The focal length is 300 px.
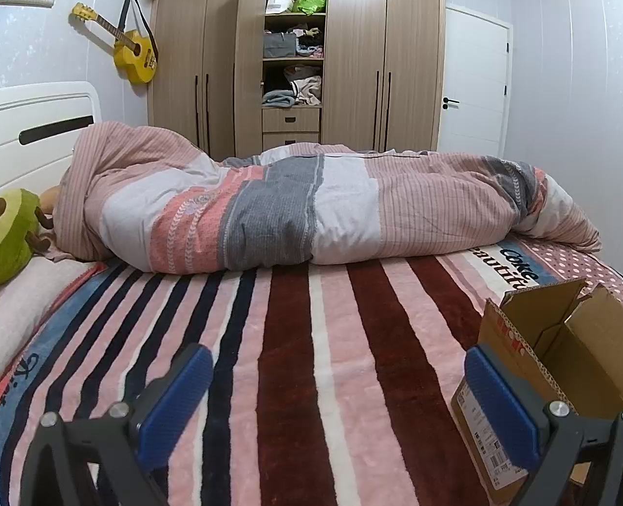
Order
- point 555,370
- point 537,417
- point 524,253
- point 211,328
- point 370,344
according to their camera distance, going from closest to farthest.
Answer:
1. point 537,417
2. point 555,370
3. point 370,344
4. point 211,328
5. point 524,253

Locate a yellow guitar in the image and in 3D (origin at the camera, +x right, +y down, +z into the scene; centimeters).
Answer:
[134,52], at (-117.5, -127.5, 133.9)

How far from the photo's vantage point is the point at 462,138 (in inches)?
96.66

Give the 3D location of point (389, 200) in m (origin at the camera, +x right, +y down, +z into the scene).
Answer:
(0.166, -0.113, 0.619)

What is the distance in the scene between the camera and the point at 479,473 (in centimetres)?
21.5

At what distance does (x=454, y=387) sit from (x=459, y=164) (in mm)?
659

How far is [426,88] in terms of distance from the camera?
1806mm

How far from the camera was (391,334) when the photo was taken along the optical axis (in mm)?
419

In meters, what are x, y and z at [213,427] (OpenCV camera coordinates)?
(-0.118, 0.200, 0.291)

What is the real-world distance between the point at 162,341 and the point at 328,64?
1953mm

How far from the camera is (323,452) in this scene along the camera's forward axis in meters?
0.266

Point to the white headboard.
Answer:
(14,122)

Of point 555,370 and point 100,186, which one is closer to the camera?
point 555,370

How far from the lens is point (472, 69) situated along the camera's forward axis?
2111 millimetres

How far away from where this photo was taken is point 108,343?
405 mm

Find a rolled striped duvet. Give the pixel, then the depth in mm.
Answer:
[321, 210], 592 mm

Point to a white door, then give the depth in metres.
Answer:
(475, 84), 2.185 metres

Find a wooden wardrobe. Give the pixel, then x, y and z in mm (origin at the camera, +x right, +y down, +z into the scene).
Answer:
(302, 35), at (-103, -1525, 1692)

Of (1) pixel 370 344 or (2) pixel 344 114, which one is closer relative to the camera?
(1) pixel 370 344

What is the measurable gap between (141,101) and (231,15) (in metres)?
0.868

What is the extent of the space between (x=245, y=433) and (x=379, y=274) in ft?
1.298

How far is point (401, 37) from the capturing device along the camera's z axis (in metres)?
1.615
